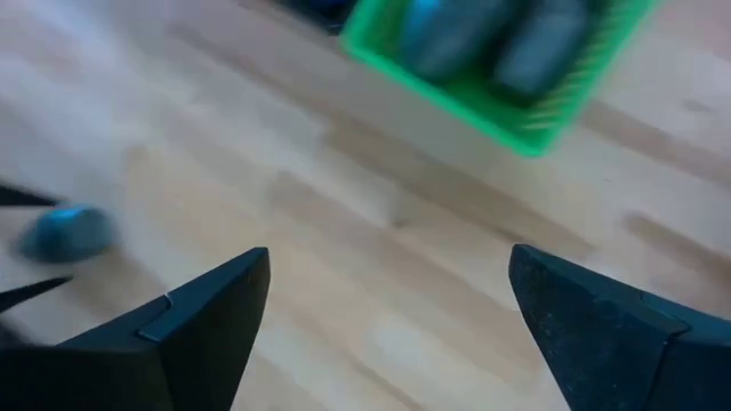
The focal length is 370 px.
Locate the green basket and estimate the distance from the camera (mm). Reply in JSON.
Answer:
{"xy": [515, 114], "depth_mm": 210}

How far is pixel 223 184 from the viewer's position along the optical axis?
28.0cm

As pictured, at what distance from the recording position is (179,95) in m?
0.284

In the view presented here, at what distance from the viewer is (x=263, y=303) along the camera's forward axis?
3.96 inches

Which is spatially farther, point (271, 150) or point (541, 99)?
point (271, 150)

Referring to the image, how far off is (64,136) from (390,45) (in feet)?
0.961

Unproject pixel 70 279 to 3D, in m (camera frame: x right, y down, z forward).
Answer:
(-0.263, 0.067, 0.330)

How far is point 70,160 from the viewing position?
0.319m

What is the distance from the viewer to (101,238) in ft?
0.990

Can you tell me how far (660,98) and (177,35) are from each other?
32.2cm

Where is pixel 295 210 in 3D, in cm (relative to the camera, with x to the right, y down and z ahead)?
(-4.9, 0.5, 26.6)

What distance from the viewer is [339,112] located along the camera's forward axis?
0.251 metres

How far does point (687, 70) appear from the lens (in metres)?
0.198

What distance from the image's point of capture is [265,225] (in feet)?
0.897

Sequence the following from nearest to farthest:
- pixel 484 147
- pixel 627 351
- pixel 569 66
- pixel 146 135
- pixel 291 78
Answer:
pixel 627 351
pixel 569 66
pixel 484 147
pixel 291 78
pixel 146 135

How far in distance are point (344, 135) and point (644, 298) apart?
20.3 centimetres

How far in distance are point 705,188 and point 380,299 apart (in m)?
0.197

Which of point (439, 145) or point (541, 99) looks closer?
point (541, 99)
